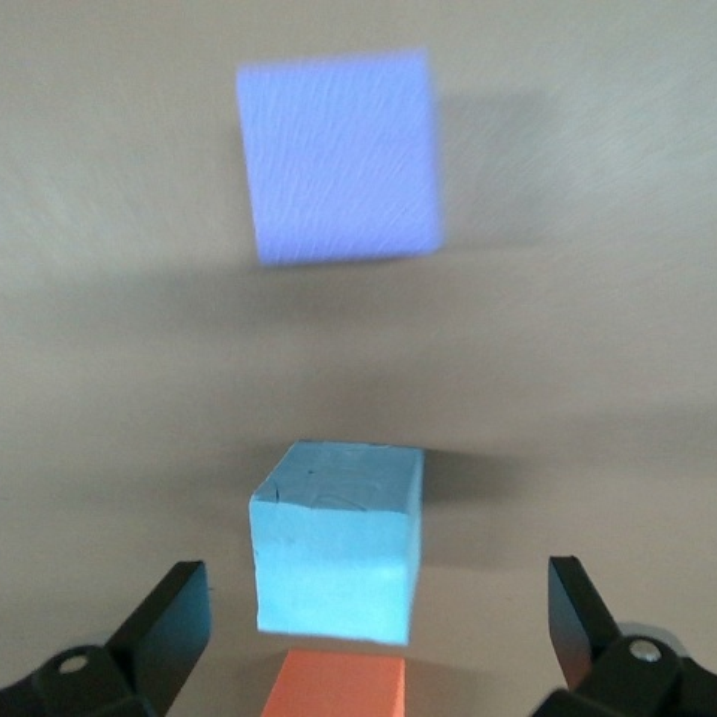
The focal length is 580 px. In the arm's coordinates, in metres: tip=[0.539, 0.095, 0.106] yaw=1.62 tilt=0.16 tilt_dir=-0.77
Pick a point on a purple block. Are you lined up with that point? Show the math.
Purple block: pixel (338, 156)
Spot straight below the gripper: (403, 490)
Gap right in the picture ≈ -0.018 m
Gap up in the picture ≈ 0.117 m
Picture right, in the arm's axes = (cos(yaw), sin(yaw)) = (cos(1.62), sin(1.62)) = (-0.049, 0.999)
Picture up, in the arm's axes = (-sin(yaw), cos(yaw)) = (-0.999, -0.049)
Move = gap right × picture right + gap up × picture up = -0.018 × (-0.049, 0.999) + 0.117 × (-0.999, -0.049) = (-0.116, -0.024) m
New position = tip + move = (0.539, 0.095) + (-0.116, -0.024) = (0.423, 0.071) m
Distance to move = √((-0.116)² + (-0.024)²) = 0.118 m
Lined up (within 0.02 m)? 0.118 ≥ 0.02, so no
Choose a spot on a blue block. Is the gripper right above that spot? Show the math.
Blue block: pixel (338, 547)
Spot straight below the gripper: (403, 490)
Gap right in the picture ≈ -0.023 m
Gap up in the picture ≈ -0.018 m
Picture right, in the arm's axes = (cos(yaw), sin(yaw)) = (cos(1.62), sin(1.62)) = (-0.049, 0.999)
Picture up, in the arm's axes = (-sin(yaw), cos(yaw)) = (-0.999, -0.049)
Move = gap right × picture right + gap up × picture up = -0.023 × (-0.049, 0.999) + (-0.018) × (-0.999, -0.049) = (0.019, -0.022) m
New position = tip + move = (0.539, 0.095) + (0.019, -0.022) = (0.558, 0.073) m
Distance to move = √(0.019² + (-0.022)²) = 0.029 m
Lined up (within 0.02 m)? 0.029 ≥ 0.02, so no
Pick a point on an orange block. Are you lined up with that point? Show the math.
Orange block: pixel (332, 687)
Spot straight below the gripper: (403, 490)
Gap right in the picture ≈ -0.043 m
Gap up in the picture ≈ -0.129 m
Picture right, in the arm's axes = (cos(yaw), sin(yaw)) = (cos(1.62), sin(1.62)) = (-0.049, 0.999)
Picture up, in the arm's axes = (-sin(yaw), cos(yaw)) = (-0.999, -0.049)
Move = gap right × picture right + gap up × picture up = -0.043 × (-0.049, 0.999) + (-0.129) × (-0.999, -0.049) = (0.131, -0.037) m
New position = tip + move = (0.539, 0.095) + (0.131, -0.037) = (0.670, 0.058) m
Distance to move = √(0.131² + (-0.037)²) = 0.136 m
Lined up (within 0.02 m)? 0.136 ≥ 0.02, so no
